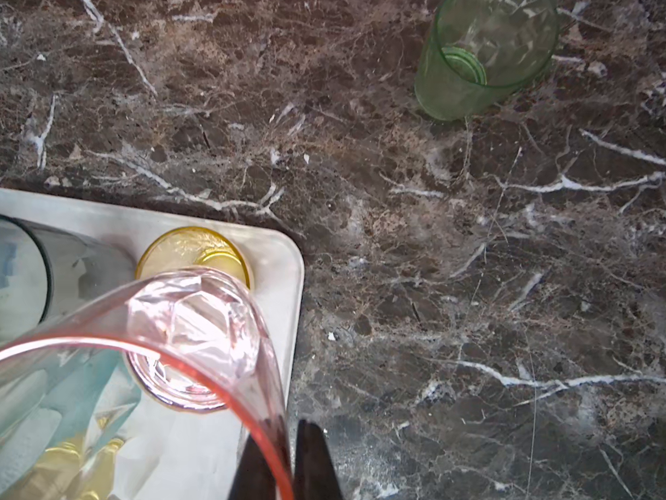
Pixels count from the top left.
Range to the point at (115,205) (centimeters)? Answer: 31.7
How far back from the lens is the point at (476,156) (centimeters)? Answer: 36.1
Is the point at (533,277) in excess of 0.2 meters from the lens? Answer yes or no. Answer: yes
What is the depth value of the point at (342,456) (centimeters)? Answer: 34.6
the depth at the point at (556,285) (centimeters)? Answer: 36.4
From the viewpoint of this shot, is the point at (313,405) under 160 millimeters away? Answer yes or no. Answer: no
